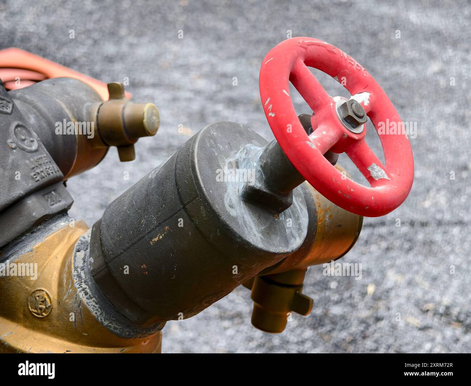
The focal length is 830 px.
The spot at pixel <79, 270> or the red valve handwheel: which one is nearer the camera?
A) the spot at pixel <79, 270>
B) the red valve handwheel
B)
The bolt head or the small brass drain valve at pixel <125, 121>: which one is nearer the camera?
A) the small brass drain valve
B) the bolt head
B)
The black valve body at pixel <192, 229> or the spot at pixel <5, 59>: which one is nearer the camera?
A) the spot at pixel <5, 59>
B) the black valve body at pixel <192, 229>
B)
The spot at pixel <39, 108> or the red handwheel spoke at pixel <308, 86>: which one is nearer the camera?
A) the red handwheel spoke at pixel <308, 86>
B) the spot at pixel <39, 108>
A)
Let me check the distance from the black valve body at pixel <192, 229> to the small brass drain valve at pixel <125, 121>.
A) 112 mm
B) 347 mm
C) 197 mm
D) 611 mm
C)
